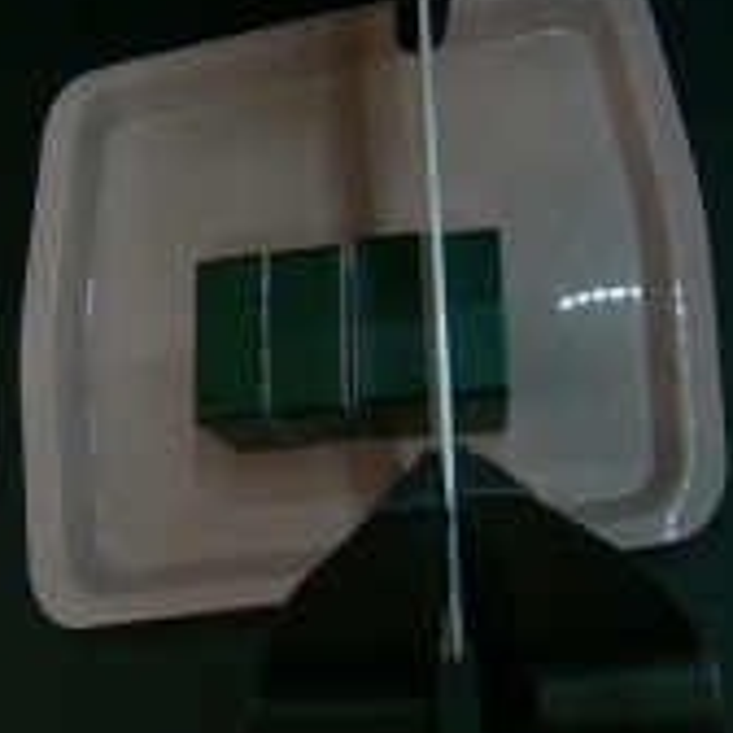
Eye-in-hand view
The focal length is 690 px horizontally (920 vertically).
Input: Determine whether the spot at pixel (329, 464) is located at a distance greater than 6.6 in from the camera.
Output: yes
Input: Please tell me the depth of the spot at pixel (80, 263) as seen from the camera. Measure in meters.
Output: It's roughly 0.26 m from the lens.
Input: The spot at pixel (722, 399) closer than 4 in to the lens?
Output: no
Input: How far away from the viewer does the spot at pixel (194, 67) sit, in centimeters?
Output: Somewhere near 27 cm.
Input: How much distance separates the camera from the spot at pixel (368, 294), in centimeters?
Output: 20 cm or so.
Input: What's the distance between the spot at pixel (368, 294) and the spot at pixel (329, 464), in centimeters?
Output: About 5 cm apart.
